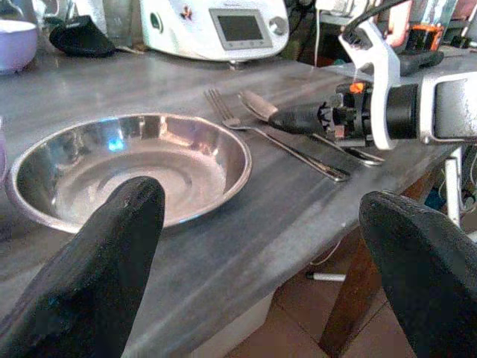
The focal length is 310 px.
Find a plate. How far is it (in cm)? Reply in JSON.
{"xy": [133, 168], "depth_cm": 26.1}
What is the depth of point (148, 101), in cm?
41.1
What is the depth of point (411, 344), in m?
0.077
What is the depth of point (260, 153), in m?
0.309
